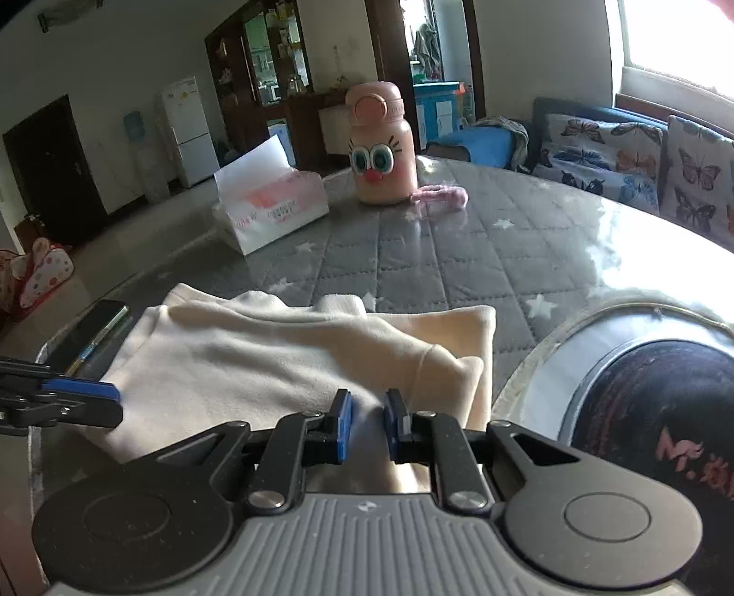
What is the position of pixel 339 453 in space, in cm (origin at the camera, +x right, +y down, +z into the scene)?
(-0.8, 4.3, 8.8)

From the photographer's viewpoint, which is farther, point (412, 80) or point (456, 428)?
point (412, 80)

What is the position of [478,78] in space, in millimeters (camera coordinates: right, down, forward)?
(673, -1355, 1703)

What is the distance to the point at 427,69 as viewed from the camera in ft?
10.629

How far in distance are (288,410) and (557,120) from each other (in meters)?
1.786

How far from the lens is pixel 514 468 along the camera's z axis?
0.207 ft

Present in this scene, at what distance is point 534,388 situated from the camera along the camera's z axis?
0.584 feet

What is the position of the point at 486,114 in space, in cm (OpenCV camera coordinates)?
(72.8, -113.8, 180.2)

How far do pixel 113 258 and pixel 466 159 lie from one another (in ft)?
11.176

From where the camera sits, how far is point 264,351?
20.5cm

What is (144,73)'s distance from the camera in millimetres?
3097

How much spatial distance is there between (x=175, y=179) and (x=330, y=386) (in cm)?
486.5

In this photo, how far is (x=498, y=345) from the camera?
21.2 cm

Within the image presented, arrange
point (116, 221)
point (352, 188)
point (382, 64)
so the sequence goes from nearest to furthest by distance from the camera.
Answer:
1. point (352, 188)
2. point (382, 64)
3. point (116, 221)

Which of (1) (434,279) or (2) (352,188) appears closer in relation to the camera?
(1) (434,279)

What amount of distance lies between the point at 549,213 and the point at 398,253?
0.198 m

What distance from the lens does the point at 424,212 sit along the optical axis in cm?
39.0

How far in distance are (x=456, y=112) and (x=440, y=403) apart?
3.805 metres

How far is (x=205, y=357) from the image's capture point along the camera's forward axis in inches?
8.35

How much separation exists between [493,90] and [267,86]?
3132 mm

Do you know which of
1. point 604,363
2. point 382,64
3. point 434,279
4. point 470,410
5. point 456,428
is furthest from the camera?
point 382,64

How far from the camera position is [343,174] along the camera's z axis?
56.2 cm

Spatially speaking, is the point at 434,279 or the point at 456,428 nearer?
the point at 456,428
